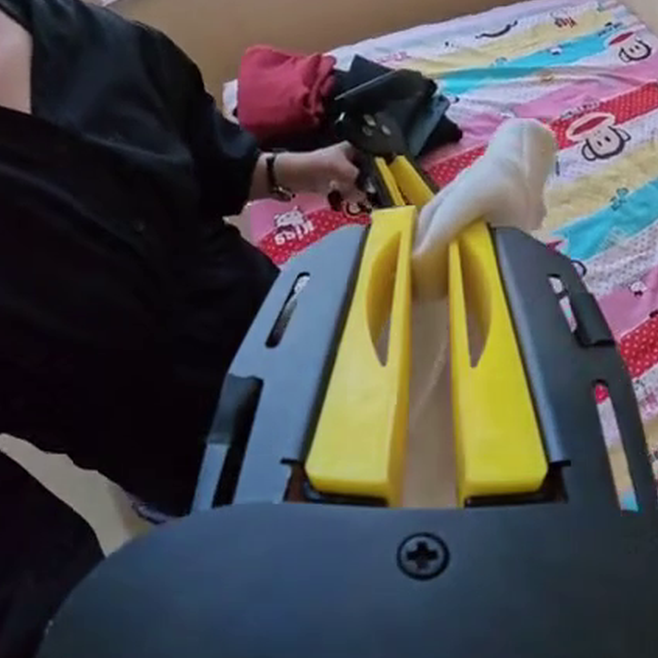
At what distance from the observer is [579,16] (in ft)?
3.660

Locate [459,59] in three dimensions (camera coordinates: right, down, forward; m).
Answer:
(0.390, -0.834, 1.139)

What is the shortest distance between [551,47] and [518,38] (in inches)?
4.67

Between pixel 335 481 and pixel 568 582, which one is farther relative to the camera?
pixel 335 481

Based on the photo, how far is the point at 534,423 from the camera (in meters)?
0.067

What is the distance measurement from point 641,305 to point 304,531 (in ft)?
3.621

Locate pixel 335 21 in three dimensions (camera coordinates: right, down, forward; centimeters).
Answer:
(-2.4, -123.8, 149.3)

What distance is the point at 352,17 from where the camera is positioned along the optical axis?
149.1cm

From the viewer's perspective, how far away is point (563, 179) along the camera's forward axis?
0.980m

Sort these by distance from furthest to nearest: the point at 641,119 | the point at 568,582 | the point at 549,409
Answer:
the point at 641,119
the point at 549,409
the point at 568,582

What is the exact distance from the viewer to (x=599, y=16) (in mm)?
1098

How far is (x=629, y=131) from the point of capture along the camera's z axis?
978mm

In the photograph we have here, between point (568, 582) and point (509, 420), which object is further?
point (509, 420)

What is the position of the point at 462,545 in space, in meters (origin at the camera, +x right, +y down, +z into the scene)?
(0.016, 0.028, 0.052)

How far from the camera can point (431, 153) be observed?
1.072 m

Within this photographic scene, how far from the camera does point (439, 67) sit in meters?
1.141

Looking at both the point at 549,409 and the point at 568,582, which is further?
the point at 549,409

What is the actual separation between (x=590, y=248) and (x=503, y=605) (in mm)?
1099

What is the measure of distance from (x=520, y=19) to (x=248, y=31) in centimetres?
106.3

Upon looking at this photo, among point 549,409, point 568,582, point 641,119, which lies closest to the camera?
point 568,582

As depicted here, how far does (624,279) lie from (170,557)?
1123mm

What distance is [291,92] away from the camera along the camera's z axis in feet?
3.228
